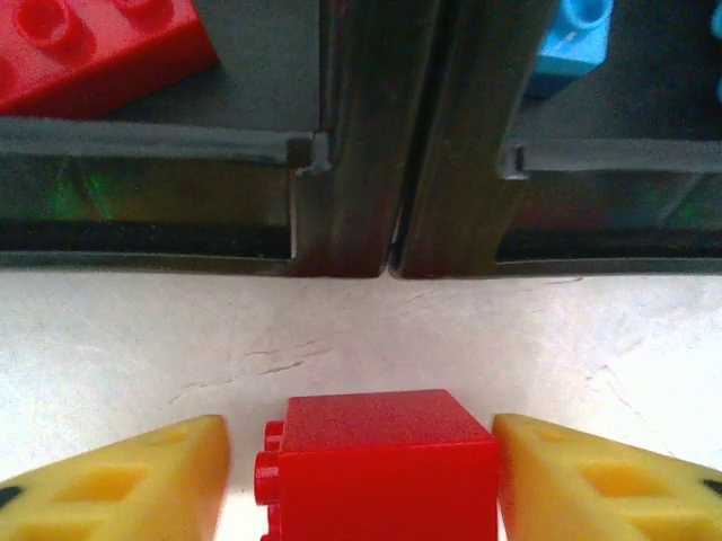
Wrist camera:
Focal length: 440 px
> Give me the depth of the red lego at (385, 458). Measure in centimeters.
7.5 centimeters
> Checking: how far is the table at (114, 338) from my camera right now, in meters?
0.101 meters
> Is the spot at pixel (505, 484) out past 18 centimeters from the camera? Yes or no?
no
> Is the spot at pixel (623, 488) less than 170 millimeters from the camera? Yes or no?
yes
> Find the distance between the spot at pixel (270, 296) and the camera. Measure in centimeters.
10.4 centimeters
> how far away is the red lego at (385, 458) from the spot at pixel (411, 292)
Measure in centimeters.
4.2 centimeters
